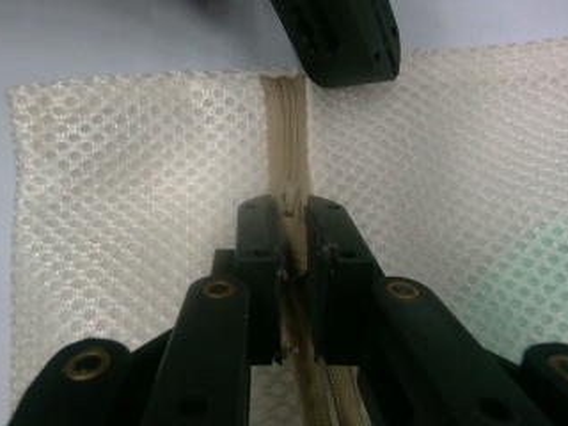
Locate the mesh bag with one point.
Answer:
[141,196]

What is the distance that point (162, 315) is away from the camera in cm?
9.3

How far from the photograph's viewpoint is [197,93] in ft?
0.40

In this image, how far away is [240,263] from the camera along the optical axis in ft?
0.24

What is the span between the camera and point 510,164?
0.435ft

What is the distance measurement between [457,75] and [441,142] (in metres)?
0.03

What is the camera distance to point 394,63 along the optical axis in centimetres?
11.9

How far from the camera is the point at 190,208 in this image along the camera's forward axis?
10.1 centimetres

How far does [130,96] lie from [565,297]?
14.1 centimetres

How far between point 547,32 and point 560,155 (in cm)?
5.0

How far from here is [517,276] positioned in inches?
4.89

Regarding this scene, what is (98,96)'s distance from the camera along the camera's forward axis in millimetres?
116

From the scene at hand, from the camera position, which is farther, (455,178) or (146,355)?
(455,178)

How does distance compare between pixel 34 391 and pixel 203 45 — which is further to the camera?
pixel 203 45

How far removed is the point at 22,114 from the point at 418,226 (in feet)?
0.43

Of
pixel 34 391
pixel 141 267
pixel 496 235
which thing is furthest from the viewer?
pixel 496 235

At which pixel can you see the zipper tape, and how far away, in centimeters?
[284, 116], 11.4 centimeters

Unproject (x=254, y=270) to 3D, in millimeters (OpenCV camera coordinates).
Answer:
(-6, 11, 74)

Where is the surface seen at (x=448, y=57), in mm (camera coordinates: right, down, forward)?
(57, -55, 140)
